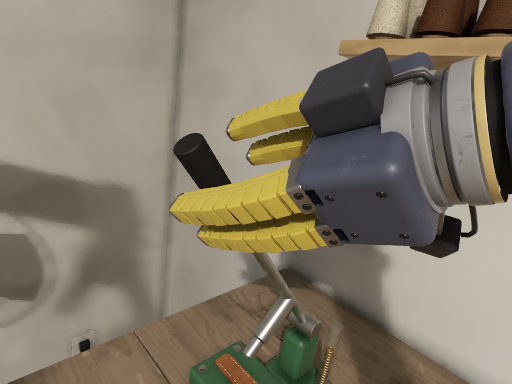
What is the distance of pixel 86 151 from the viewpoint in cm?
103.0

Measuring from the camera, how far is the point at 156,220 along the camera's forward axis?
1.30 meters

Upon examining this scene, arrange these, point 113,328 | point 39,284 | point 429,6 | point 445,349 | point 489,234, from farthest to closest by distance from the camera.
point 113,328 > point 39,284 > point 445,349 > point 489,234 > point 429,6

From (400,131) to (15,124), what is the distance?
1068 mm

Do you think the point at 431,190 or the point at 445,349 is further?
the point at 445,349

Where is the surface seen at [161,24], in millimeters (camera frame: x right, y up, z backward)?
(-324, 573, -1070)

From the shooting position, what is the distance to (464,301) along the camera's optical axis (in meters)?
0.56

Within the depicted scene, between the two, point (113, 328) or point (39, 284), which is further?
point (113, 328)

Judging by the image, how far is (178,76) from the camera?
3.811 ft

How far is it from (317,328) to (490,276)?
320 mm

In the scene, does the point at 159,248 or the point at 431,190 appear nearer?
the point at 431,190

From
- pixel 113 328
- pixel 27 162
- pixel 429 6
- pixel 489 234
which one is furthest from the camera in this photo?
pixel 113 328

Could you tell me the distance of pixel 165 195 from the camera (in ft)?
4.23

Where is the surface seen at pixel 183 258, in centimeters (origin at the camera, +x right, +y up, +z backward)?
(-29.6, -27.2, -127.6)

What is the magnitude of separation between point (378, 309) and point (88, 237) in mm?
979

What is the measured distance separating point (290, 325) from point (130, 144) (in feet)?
2.75

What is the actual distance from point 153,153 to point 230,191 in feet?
3.57

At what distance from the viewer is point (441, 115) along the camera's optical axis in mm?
121

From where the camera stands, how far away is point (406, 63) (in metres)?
0.16

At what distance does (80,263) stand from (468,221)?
1.18m

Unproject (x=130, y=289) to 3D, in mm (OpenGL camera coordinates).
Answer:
(-527, -409, -1312)

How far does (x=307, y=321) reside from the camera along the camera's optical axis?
1.523 feet

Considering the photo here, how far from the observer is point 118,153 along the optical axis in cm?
110.4
